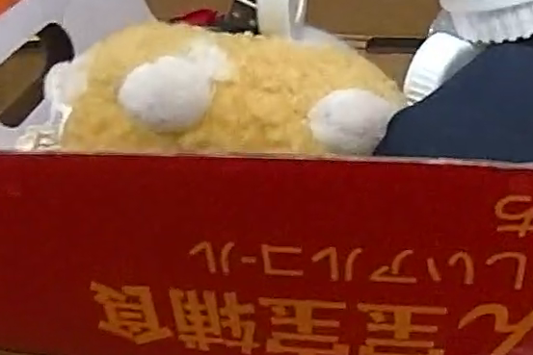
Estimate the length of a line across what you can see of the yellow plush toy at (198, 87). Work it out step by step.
Physical size ≈ 9.3 cm
Endpoints: (55, 86), (399, 90)
Size in pixels = sqrt((399 - 55)^2 + (90 - 86)^2) = 344 px
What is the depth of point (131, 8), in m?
0.339
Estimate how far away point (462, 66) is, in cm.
20.3
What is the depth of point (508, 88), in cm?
18.3
